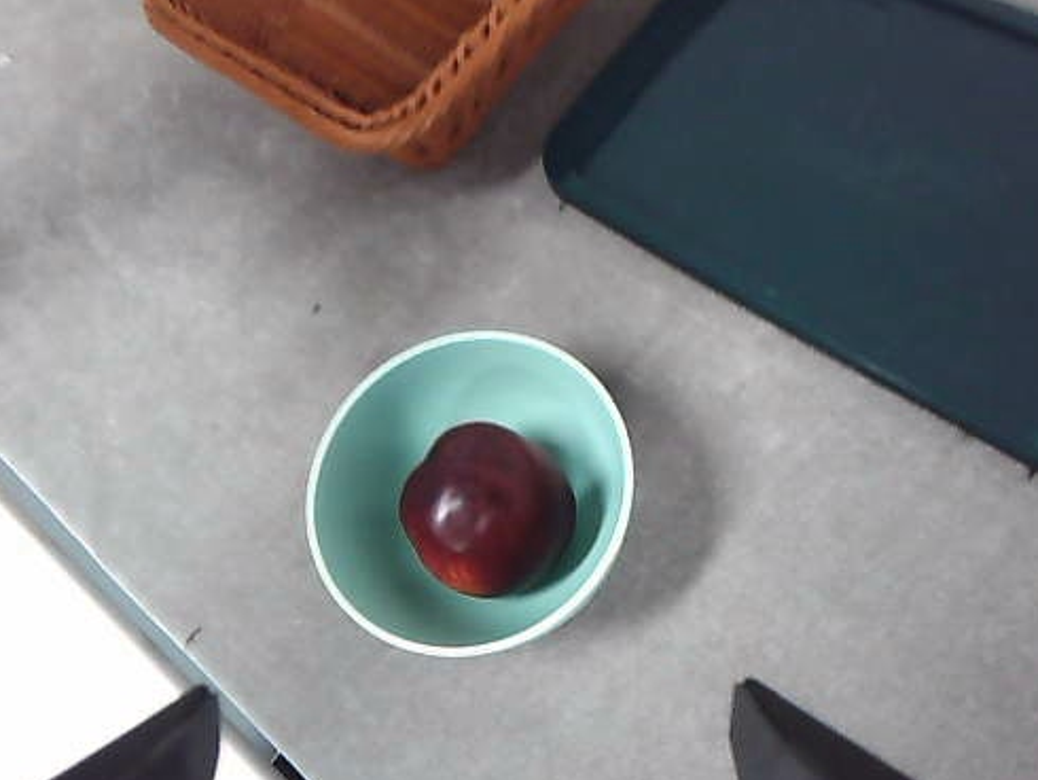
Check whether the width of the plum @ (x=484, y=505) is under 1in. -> no
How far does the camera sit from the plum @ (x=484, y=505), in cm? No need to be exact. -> 32cm, roughly.
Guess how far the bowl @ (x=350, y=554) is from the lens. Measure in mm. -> Close to 351mm.
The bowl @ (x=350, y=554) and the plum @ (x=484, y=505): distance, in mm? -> Looks like 58mm.
